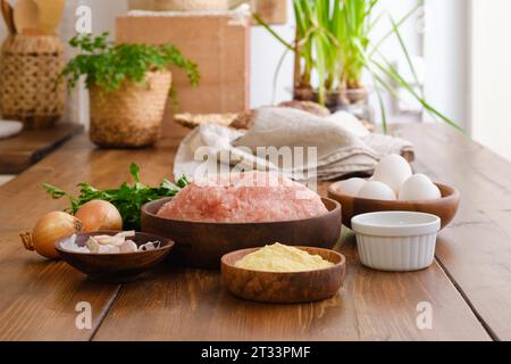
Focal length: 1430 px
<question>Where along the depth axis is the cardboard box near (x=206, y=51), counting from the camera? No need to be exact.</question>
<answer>2.9 m.</answer>
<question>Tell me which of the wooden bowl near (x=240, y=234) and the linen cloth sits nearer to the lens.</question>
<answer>The wooden bowl.</answer>
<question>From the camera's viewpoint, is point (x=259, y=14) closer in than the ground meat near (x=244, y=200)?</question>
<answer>No.</answer>
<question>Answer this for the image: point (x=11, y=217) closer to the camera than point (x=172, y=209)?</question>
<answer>No.</answer>
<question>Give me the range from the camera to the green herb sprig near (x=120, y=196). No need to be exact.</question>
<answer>1.7 m.</answer>
